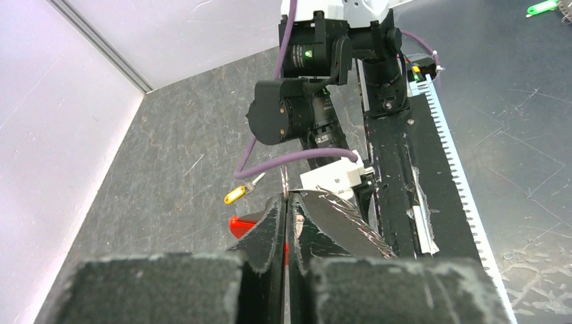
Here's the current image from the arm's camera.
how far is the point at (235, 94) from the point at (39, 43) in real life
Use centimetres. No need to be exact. 50 cm
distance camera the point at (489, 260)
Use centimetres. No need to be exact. 35 cm
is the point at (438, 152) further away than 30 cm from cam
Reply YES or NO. YES
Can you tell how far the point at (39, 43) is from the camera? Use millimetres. 731 mm
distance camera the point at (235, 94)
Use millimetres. 773 mm
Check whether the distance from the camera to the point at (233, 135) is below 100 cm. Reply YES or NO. YES
